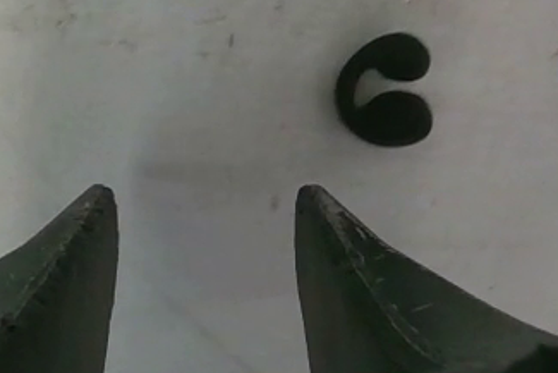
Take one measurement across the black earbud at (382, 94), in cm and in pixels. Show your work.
Physical size ≈ 2.6 cm
Edges: (381, 37), (384, 147)
Apparent size = sqrt((384 - 381)^2 + (147 - 37)^2) = 110 px
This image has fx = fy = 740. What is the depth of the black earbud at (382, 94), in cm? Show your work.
Depth = focal length * physical size / apparent size = 740 * 2.6 / 110 = 17.5 cm
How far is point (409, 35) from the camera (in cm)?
17.7
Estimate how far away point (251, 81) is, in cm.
16.6
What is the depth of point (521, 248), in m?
0.220
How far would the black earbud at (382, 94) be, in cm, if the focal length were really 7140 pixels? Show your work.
Depth = focal length * physical size / apparent size = 7140 * 2.6 / 110 = 168.8 cm
